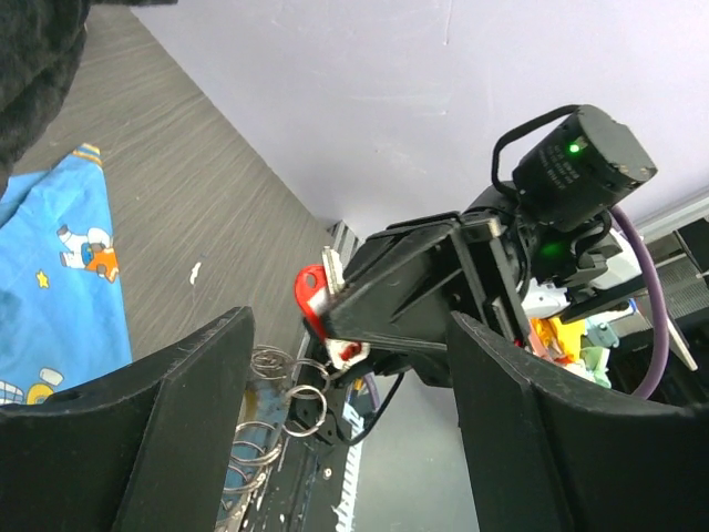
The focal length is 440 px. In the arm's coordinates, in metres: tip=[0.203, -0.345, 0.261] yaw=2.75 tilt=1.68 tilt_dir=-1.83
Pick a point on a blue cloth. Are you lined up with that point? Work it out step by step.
Blue cloth: pixel (62, 316)
Where the gripper would land, going straight down: (33, 502)
Offset right in the image ≈ -0.047 m, ignoring height (the point only appears right of the landing spot because of the viewpoint)
Offset up in the image ≈ 0.104 m
Image right, in the arm's axes = (cos(yaw), sin(yaw)) = (cos(2.75), sin(2.75)) = (-0.924, 0.382)
Image up, in the arm's axes = (-sin(yaw), cos(yaw)) = (-0.382, -0.924)
Move = offset right × image right + offset up × image up = -0.047 × (-0.924, 0.382) + 0.104 × (-0.382, -0.924) = (0.004, -0.114) m
Target = tip + move = (0.203, -0.345) + (0.004, -0.114) = (0.207, -0.459) m
Length of the move = √(0.004² + (-0.114)²) = 0.114 m
Lined up (within 0.02 m)? 0.114 ≥ 0.02, so no
